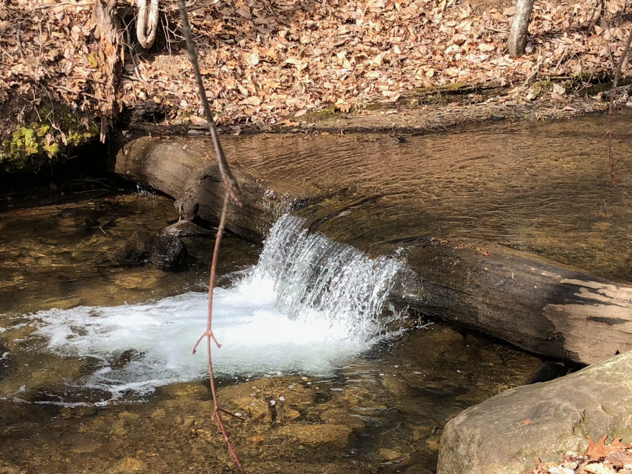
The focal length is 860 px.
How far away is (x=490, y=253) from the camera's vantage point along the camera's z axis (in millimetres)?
5965

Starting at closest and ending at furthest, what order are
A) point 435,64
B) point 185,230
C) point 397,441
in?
point 397,441 < point 185,230 < point 435,64

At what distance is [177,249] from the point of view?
7.59 m

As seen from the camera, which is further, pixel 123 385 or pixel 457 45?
pixel 457 45

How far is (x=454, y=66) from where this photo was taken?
10421mm

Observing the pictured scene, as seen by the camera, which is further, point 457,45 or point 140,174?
point 457,45

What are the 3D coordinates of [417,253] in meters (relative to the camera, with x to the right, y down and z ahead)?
(0.75, 0.13, 6.29)

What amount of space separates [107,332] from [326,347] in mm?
1658

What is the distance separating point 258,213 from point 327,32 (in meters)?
4.04

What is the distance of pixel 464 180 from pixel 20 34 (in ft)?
16.5

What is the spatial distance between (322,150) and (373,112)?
52.1 inches

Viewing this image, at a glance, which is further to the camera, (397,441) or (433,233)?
(433,233)

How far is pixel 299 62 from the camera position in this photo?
10.3m

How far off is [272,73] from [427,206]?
11.9 ft

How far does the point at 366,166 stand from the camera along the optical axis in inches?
320

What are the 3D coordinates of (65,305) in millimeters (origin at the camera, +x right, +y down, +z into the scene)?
(-2003, 555, 6854)

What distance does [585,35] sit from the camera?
10.8 meters

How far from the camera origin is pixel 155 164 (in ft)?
28.6

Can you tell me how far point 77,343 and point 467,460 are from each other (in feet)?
10.9

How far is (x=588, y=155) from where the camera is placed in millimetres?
8442

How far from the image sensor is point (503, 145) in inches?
345

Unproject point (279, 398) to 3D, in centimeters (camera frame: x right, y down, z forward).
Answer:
(-24, 106, 558)

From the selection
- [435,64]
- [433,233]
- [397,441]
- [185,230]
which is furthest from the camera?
[435,64]
